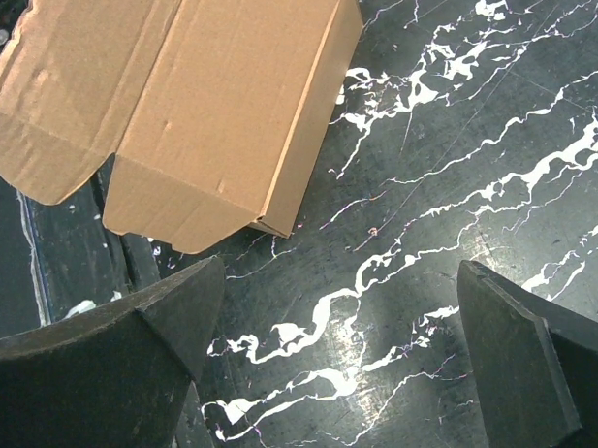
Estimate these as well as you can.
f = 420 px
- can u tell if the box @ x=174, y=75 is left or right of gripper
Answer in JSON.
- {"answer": "left"}
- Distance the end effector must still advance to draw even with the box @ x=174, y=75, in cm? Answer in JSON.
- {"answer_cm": 10.6}
